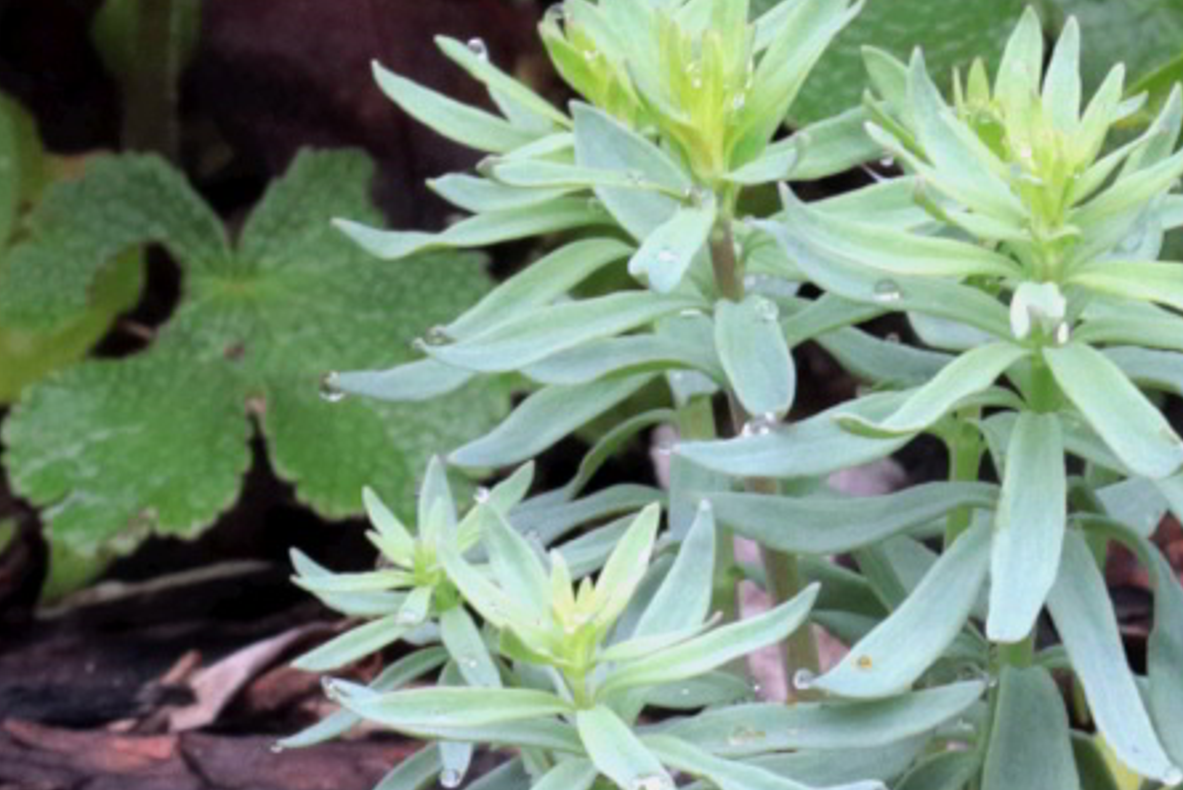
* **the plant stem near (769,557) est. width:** 0.4 centimeters.
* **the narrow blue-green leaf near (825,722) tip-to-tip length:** 3.5 centimeters.
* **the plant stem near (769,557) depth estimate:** 38.9 centimeters.
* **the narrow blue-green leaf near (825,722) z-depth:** 35.5 centimeters.
